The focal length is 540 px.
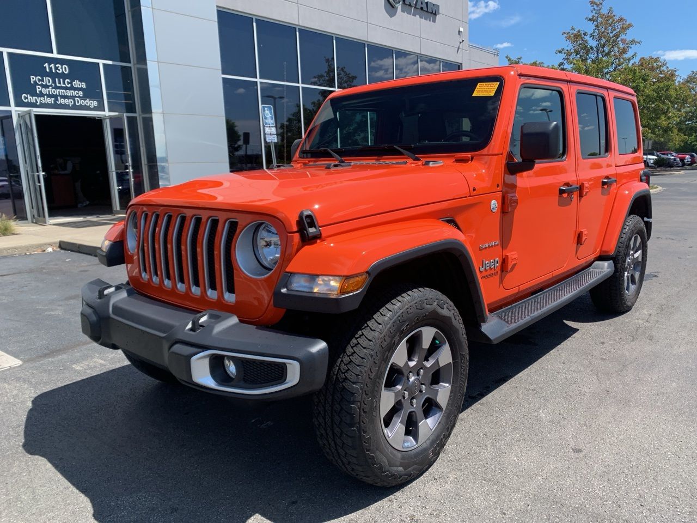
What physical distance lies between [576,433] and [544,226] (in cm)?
136

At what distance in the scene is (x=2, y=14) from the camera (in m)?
11.3

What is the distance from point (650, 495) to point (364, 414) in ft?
4.51

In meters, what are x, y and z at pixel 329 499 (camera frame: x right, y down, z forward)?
(-0.09, 1.10, 2.49)

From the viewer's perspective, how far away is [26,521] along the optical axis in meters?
2.37

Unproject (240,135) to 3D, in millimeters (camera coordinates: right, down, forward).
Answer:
(-2821, -3292, 14141)

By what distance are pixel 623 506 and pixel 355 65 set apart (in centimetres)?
1613

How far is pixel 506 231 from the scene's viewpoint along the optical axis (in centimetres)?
328

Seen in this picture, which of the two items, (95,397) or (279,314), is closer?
(279,314)

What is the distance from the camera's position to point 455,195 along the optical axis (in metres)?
2.90

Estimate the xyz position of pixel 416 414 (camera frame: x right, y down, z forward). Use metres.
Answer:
(0.33, 0.75, 2.64)

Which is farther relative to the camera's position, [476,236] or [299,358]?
[476,236]

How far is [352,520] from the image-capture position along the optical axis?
234 cm

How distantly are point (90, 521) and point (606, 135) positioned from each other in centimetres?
457

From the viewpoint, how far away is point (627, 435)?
2.98m

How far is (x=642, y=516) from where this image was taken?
230cm

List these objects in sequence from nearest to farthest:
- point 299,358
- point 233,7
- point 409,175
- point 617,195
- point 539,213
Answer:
1. point 299,358
2. point 409,175
3. point 539,213
4. point 617,195
5. point 233,7

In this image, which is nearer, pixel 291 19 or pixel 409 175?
pixel 409 175

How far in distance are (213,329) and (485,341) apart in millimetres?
1562

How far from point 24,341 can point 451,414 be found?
3848 mm

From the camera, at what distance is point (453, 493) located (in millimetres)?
2516

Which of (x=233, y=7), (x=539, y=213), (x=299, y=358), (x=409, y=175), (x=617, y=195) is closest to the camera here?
(x=299, y=358)

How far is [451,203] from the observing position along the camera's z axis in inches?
113
